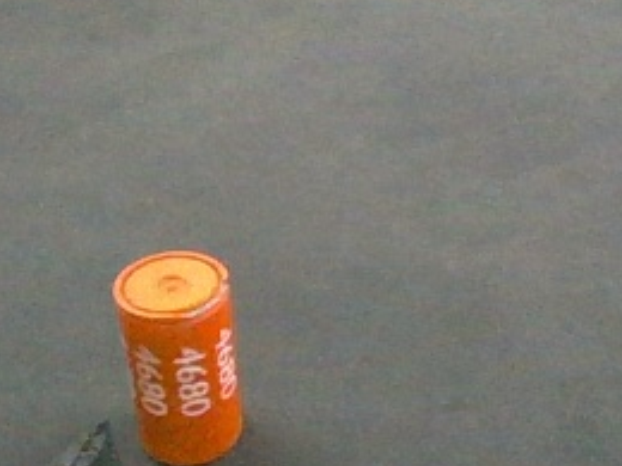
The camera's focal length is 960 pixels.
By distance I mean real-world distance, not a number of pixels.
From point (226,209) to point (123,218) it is 6.4 cm.
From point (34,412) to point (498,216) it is 30.6 cm.
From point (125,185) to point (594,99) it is 38.6 cm.
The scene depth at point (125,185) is 65.4 cm.
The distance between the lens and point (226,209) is 62.4 cm.
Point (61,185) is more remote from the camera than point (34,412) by 20.3 cm.
